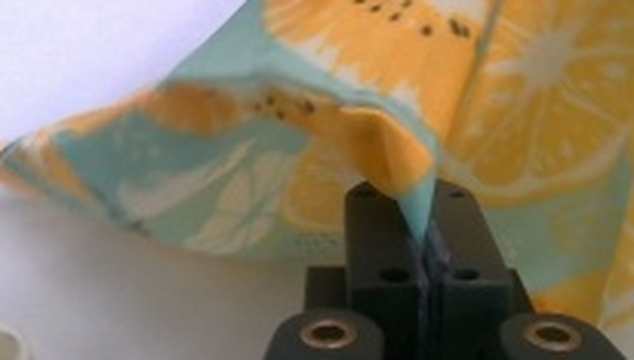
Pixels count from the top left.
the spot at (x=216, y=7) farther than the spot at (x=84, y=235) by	3.4 inches
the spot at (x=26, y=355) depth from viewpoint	6.5 inches
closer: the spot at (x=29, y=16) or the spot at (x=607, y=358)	The spot at (x=607, y=358)
